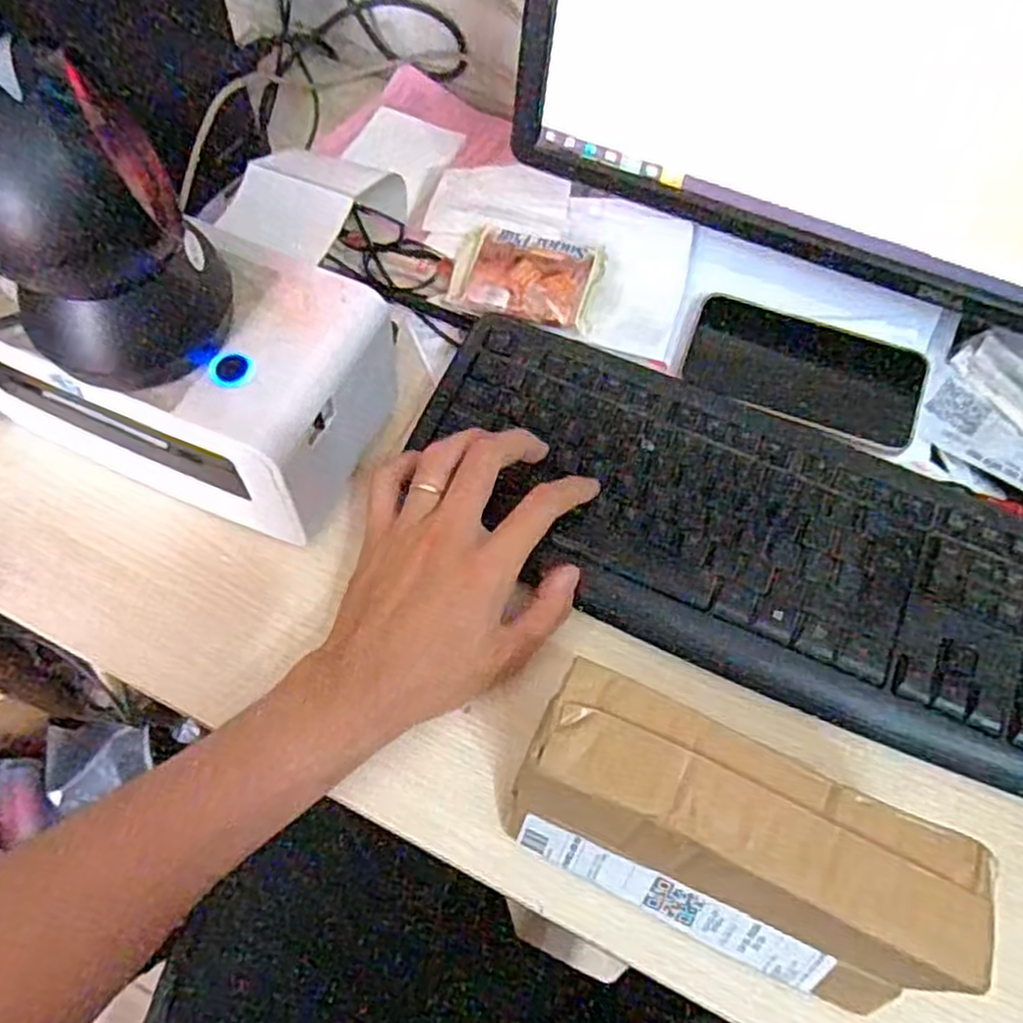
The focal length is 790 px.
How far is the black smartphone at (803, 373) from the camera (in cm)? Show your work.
Edges: (691, 338), (918, 405)
Real size across the line of sight ≈ 15.1 cm
Apparent size = sqrt((918 - 691)^2 + (405 - 338)^2) = 237 px
Depth = focal length * real size / apparent size = 790 * 15.1 / 237 = 50.3 cm
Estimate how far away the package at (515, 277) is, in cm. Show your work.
Edges: (453, 262), (591, 291)
Real size across the line of sight ≈ 9.3 cm
Apparent size = sqrt((591 - 453)^2 + (291 - 262)^2) = 141 px
Depth = focal length * real size / apparent size = 790 * 9.3 / 141 = 52.1 cm
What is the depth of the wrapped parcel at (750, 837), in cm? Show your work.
Edges: (526, 745), (992, 962)
Real size across the line of sight ≈ 22.9 cm
Apparent size = sqrt((992 - 526)^2 + (962 - 745)^2) = 514 px
Depth = focal length * real size / apparent size = 790 * 22.9 / 514 = 35.2 cm
